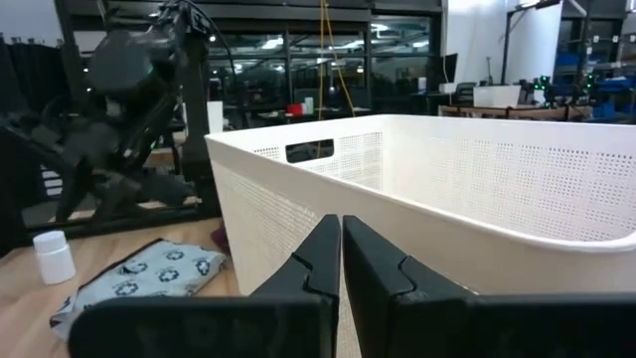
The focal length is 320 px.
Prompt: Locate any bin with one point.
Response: (448, 189)

